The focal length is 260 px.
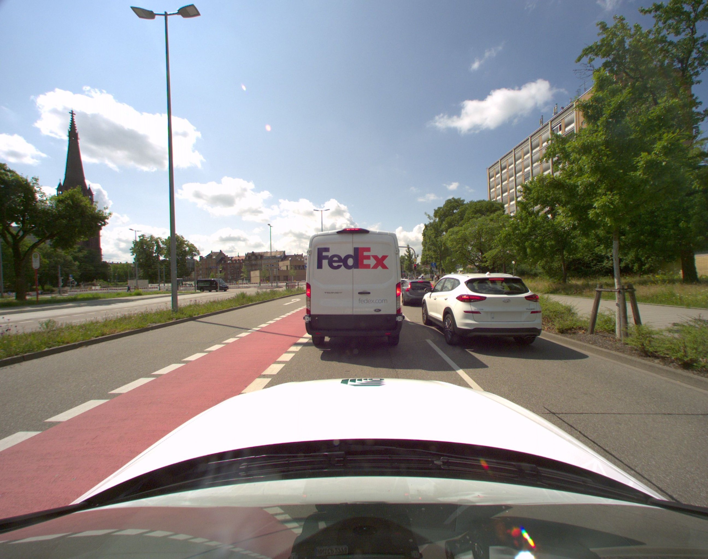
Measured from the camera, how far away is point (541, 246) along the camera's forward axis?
16326 mm

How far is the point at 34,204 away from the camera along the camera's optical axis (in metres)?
21.6

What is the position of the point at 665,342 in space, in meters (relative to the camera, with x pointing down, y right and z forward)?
(1.04, 5.01, 4.32)

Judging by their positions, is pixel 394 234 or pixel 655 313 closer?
pixel 394 234

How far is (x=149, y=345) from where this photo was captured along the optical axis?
6.24 m

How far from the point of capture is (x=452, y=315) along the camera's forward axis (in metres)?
5.86

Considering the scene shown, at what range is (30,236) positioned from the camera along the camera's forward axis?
22.1m

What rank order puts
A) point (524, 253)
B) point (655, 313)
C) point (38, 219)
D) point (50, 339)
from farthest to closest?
point (38, 219) → point (524, 253) → point (655, 313) → point (50, 339)

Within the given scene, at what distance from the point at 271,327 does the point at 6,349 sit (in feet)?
17.6

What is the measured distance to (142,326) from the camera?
7.92m

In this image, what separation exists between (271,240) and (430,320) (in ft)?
164

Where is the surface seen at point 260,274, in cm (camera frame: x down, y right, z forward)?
(-75, -2533, 6858)

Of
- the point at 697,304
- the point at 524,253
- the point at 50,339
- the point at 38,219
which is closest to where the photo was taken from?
the point at 50,339

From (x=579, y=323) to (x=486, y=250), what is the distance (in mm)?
28074

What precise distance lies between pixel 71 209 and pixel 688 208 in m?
41.5

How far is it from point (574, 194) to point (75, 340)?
11.9 meters

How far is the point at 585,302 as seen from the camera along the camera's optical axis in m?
11.8

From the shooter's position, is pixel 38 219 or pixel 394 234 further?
pixel 38 219

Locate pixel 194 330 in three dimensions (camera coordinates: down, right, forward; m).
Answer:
(1.58, -5.03, 8.13)

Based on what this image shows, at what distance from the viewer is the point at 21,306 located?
1745 cm

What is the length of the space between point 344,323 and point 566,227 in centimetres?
568

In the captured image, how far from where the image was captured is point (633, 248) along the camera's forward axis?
14513mm

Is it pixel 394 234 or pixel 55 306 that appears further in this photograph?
pixel 55 306
